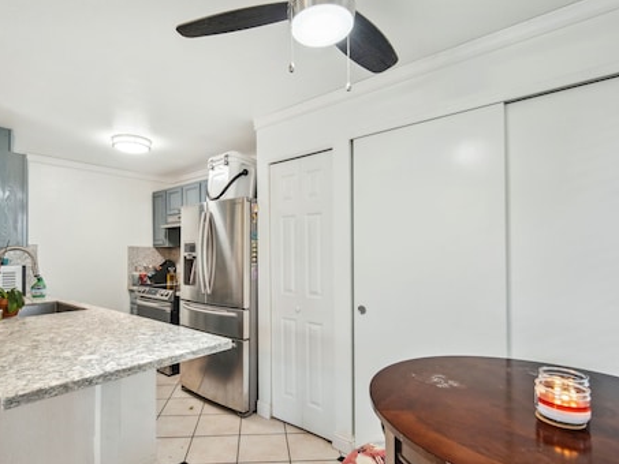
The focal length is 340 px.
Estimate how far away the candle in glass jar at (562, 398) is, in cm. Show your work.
Endpoints: (562, 368), (562, 427)
Actual span ≈ 13.6 cm
Span in the image = 427 - 368 = 59 px
Distance = focal length * actual span / span in the image = 340 * 13.6 / 59 = 78.4 cm
